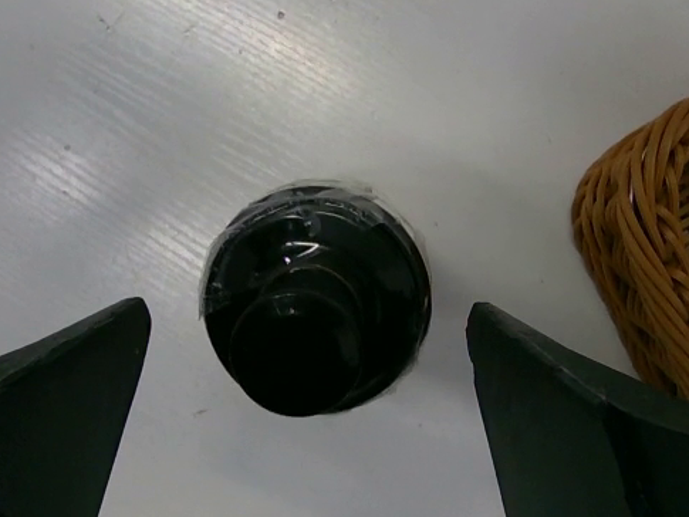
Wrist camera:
<question>Depth estimate for the surface at column 4, row 242, please. Round it.</question>
<answer>24 cm</answer>
<question>What distance separates the surface at column 138, row 210 from the camera? Round it.</question>
<answer>24 cm</answer>
<question>closer to camera: the black cap @ column 314, row 303 or the wicker basket @ column 676, row 249?</question>
<answer>the black cap</answer>
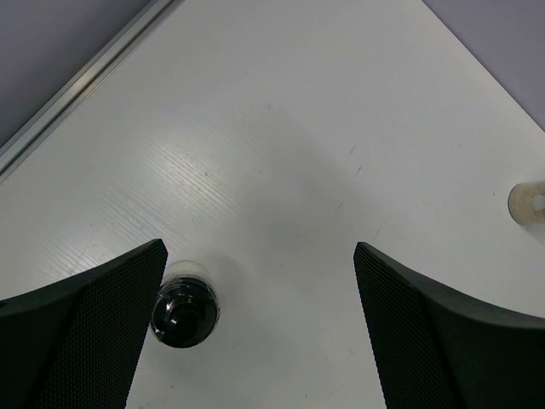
<question>Depth estimate for the black-capped bottle @ column 185, row 311, please. Round it.</question>
<answer>25 cm</answer>
<question>What distance separates the desk @ column 298, row 128 from the camera? Round it.</question>
<answer>41 cm</answer>
<question>closer to camera: the surface at column 90, row 220 or the surface at column 380, row 221?</question>
<answer>the surface at column 90, row 220</answer>
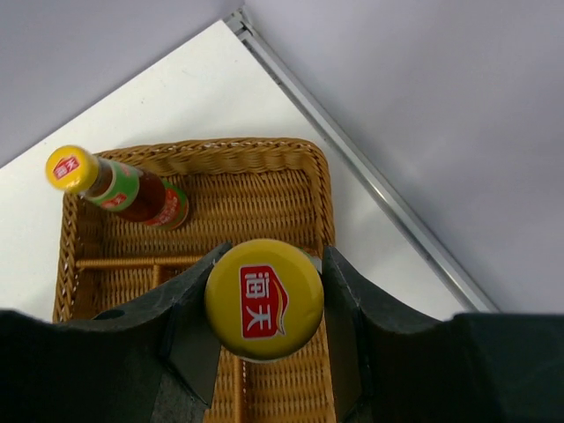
<question>Depth estimate for the wicker basket @ column 237, row 159, please. Round it.</question>
<answer>40 cm</answer>
<question>What distance separates the surface at column 42, row 232 from the camera? Round it.</question>
<answer>43 cm</answer>
<question>closer to camera: the surface at column 157, row 292 or the surface at column 222, row 23?</question>
<answer>the surface at column 157, row 292</answer>
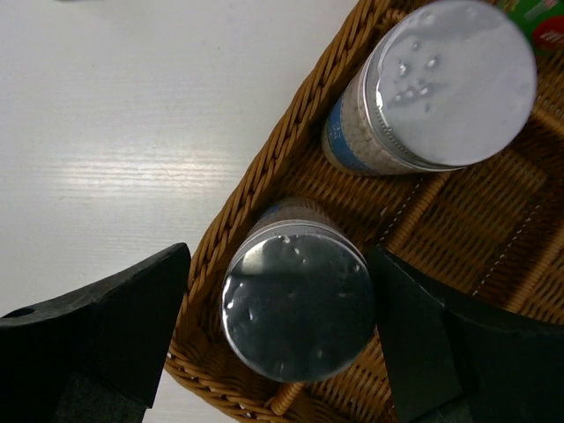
<question>Depth estimate for the surface at column 115, row 311, please. Round it.</question>
<answer>9 cm</answer>
<question>What distance separates the surface at column 490, row 63 from the camera? Round it.</question>
<answer>12 cm</answer>
<question>closer to camera: the surface at column 159, row 142 or the silver-lidded bottle @ column 295, row 317?</question>
<answer>the silver-lidded bottle @ column 295, row 317</answer>
